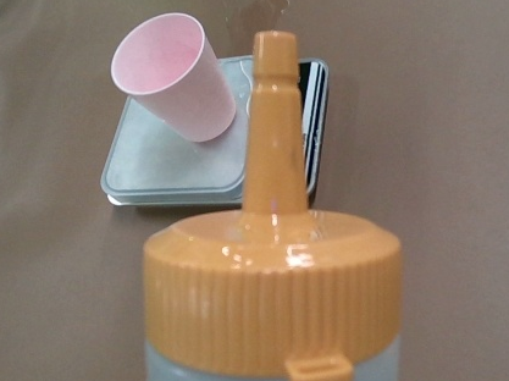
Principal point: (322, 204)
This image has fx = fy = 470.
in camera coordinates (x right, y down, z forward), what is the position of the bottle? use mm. [-7, 14, 75]
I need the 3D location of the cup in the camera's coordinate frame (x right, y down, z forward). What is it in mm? [-131, -117, 388]
